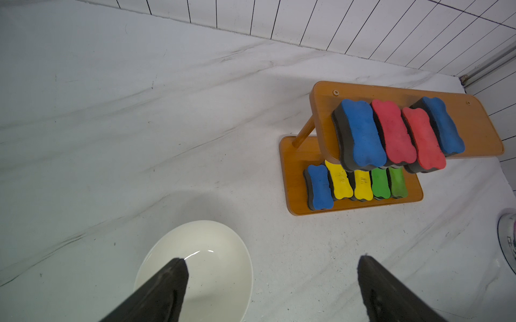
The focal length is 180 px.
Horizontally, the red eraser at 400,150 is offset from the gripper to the right.
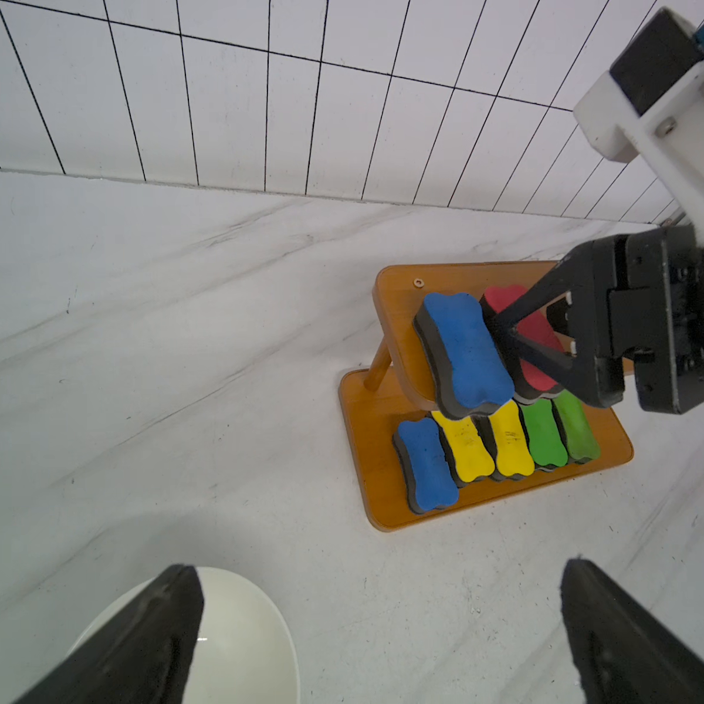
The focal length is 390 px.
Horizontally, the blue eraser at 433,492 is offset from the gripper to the right.
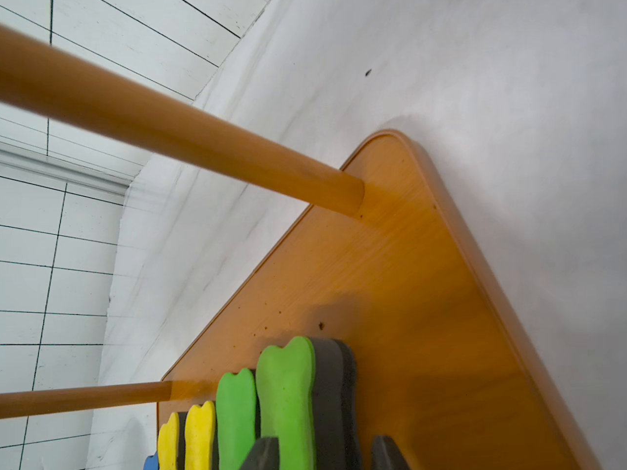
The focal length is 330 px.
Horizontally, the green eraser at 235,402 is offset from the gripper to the left.
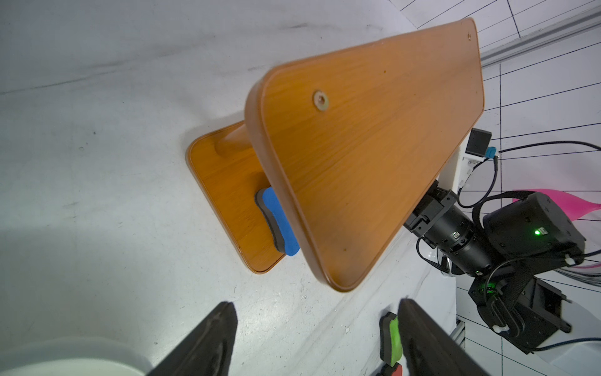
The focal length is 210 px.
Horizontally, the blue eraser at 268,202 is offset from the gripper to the left.
